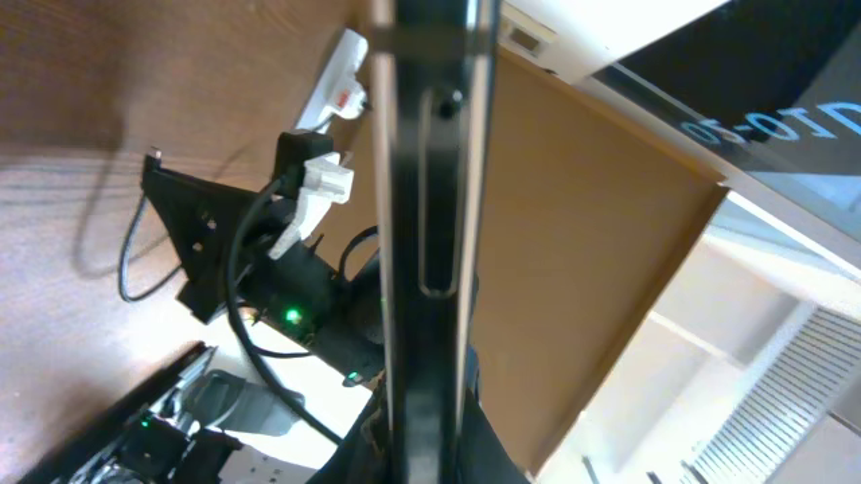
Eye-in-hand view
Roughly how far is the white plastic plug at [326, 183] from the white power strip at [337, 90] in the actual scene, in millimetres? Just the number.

344

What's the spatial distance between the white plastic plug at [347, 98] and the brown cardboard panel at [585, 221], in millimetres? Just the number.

622

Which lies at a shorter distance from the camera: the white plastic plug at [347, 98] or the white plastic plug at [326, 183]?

white plastic plug at [326, 183]

